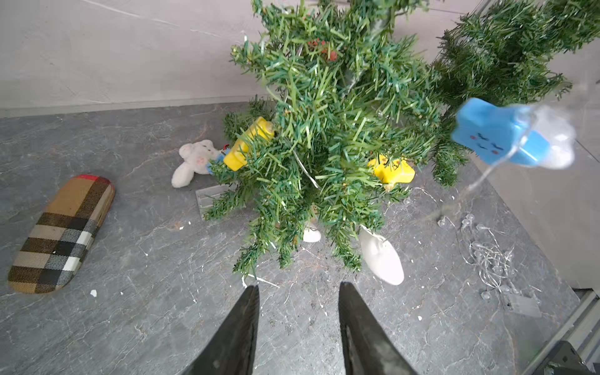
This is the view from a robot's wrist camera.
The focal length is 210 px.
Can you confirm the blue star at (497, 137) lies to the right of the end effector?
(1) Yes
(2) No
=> 1
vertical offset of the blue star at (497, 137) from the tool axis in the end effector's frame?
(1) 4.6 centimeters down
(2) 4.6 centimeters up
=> 2
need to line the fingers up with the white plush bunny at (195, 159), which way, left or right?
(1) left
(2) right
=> 1
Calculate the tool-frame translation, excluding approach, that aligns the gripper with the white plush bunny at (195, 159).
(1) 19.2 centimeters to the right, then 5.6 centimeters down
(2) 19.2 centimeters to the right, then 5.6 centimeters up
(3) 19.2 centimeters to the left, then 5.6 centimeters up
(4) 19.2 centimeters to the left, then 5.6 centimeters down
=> 4
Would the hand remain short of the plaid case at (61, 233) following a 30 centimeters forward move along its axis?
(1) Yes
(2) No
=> 2
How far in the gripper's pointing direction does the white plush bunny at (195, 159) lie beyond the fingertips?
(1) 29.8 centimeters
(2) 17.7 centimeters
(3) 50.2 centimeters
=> 1
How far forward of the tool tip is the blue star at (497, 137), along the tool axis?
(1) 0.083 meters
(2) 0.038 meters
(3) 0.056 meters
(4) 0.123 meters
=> 1
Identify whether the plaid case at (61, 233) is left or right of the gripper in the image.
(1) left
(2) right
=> 1
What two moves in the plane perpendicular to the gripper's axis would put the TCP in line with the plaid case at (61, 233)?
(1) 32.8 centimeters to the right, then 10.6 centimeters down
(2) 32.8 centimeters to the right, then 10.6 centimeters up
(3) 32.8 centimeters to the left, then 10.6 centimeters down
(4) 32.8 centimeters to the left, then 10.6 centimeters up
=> 3
